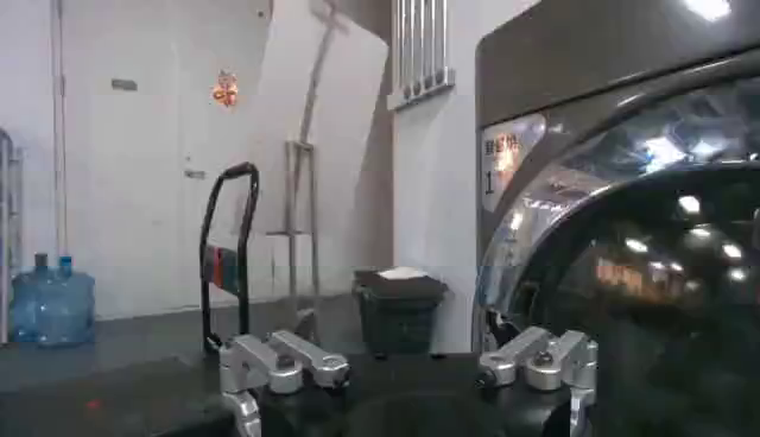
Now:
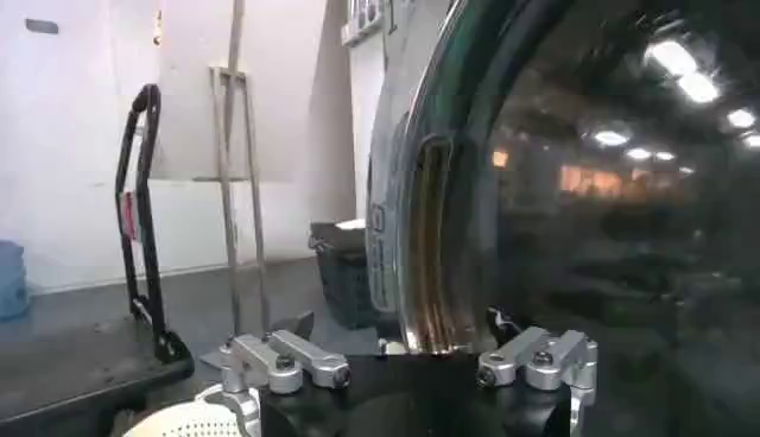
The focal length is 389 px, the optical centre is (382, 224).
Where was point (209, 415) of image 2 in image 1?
out of view
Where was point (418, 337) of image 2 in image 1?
hidden
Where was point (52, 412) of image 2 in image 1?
[169, 435]
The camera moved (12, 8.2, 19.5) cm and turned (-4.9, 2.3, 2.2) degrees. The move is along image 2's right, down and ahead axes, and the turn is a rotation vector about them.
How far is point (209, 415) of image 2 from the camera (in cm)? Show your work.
Match in image 1: out of view, so can't triangulate
Estimated depth ≈ 70.7 cm
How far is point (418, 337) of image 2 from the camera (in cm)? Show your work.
Match in image 1: hidden, so can't triangulate
Estimated depth ≈ 29.3 cm
